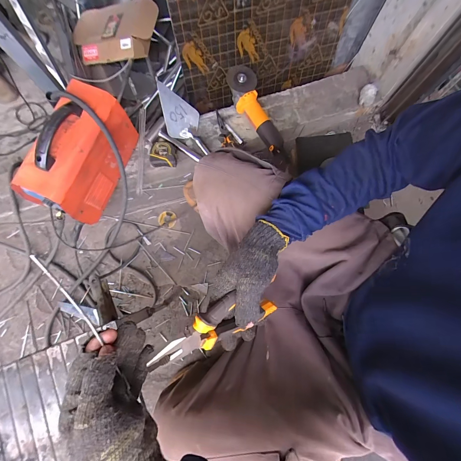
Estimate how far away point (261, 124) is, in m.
0.793
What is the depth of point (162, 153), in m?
0.792
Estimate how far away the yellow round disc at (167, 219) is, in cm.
90.0
